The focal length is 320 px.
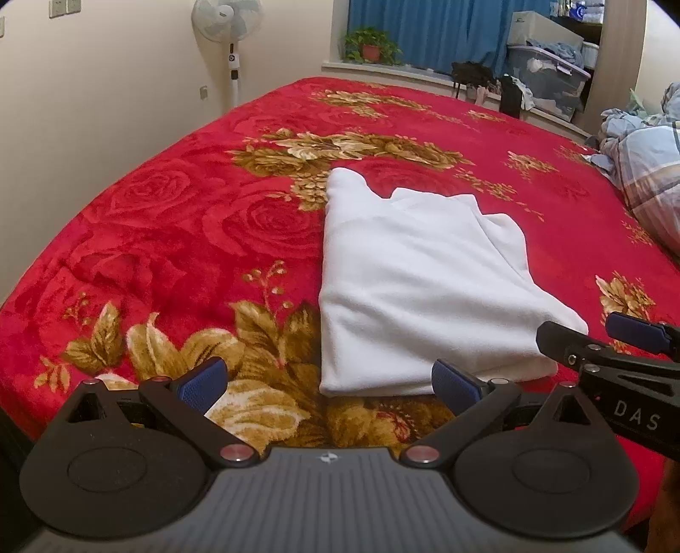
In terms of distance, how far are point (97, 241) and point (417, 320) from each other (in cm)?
40.7

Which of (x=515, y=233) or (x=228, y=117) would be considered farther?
(x=228, y=117)

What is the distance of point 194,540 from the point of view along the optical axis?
0.034 metres

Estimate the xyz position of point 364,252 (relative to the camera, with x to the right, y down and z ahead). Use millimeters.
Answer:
(28, -27, 269)

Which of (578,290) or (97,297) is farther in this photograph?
(578,290)

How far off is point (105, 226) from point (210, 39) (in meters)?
1.881

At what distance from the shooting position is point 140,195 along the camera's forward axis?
0.429 m

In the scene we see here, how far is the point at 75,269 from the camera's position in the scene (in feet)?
0.998

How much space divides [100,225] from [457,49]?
2729 millimetres

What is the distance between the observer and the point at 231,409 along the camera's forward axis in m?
0.225

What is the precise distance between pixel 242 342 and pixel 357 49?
7.935 ft

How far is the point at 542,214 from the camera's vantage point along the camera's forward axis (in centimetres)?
51.2

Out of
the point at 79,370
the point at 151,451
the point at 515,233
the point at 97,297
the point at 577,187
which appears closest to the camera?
the point at 151,451

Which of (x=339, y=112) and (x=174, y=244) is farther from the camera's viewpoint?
(x=339, y=112)

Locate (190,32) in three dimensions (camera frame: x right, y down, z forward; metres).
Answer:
(-0.880, -1.566, 1.356)

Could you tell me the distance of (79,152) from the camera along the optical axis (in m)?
1.002

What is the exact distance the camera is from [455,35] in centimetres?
182.0

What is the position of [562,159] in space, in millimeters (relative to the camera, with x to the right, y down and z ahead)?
(896, -484, 923)

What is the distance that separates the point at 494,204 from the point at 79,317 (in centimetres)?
64.0

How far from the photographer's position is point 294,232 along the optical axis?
0.382 m

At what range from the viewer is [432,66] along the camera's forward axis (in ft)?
6.847

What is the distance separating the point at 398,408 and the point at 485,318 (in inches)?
3.99

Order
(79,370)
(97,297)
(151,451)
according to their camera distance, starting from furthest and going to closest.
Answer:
(97,297)
(79,370)
(151,451)
